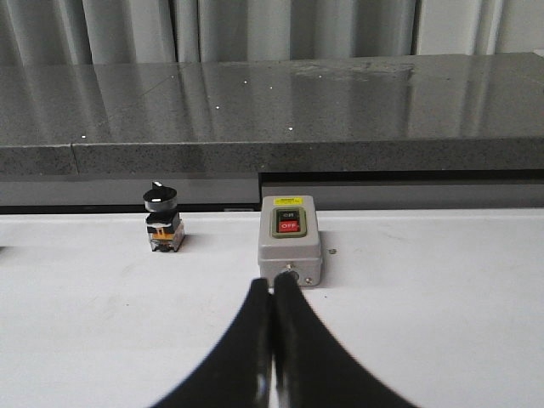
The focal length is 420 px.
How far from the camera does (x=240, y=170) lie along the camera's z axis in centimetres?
50.6

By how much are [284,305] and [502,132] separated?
0.485m

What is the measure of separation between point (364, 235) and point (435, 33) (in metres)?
0.748

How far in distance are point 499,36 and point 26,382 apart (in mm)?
1098

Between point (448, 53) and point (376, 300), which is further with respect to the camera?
point (448, 53)

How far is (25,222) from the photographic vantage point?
1.752 ft

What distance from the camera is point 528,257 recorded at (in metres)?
0.428

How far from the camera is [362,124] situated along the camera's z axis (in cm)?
53.8

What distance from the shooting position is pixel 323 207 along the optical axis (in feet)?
1.770

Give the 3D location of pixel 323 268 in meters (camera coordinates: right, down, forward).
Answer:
(0.055, 0.075, 0.423)

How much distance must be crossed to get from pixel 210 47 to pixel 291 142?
0.677 m

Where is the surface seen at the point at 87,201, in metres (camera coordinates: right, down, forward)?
(-0.238, 0.010, 0.550)

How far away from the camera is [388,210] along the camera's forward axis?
52.7 cm

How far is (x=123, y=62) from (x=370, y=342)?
3.328 ft

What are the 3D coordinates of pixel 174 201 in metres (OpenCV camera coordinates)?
(-0.101, 0.007, 0.448)

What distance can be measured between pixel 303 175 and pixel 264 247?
16.6cm

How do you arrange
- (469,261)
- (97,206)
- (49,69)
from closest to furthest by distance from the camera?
(469,261) → (97,206) → (49,69)

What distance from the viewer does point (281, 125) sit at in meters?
0.549

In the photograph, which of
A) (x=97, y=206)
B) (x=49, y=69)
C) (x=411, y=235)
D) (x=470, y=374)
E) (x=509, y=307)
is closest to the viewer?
(x=470, y=374)

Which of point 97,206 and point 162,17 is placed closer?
point 97,206

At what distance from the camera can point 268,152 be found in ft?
1.619

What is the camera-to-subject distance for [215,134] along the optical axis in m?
0.524

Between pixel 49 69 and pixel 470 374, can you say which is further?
pixel 49 69
